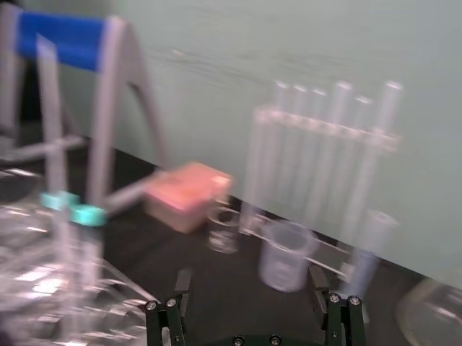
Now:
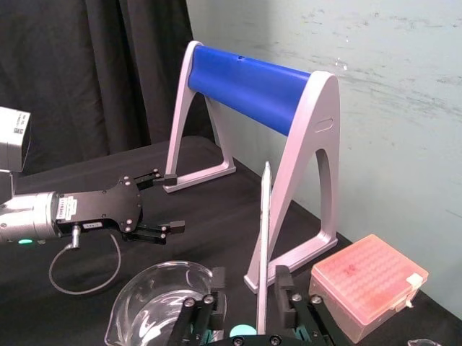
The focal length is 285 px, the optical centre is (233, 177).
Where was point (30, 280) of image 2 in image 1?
out of view
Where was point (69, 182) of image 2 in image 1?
out of view
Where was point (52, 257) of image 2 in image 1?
out of view
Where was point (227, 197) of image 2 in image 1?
[75, 163]
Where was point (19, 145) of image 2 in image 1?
out of view
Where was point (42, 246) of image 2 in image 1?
out of view
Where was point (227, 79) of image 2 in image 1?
[50, 37]
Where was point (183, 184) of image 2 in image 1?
[26, 156]
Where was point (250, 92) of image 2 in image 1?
[71, 44]
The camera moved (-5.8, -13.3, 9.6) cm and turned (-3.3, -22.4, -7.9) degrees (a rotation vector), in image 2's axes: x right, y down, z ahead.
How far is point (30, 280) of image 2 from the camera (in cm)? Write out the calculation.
Match in image 1: out of view, so can't triangulate
Depth by eye ≈ 39.5 cm
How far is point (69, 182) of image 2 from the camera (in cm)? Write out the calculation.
Match in image 1: out of view, so can't triangulate
Depth by eye ≈ 61.2 cm
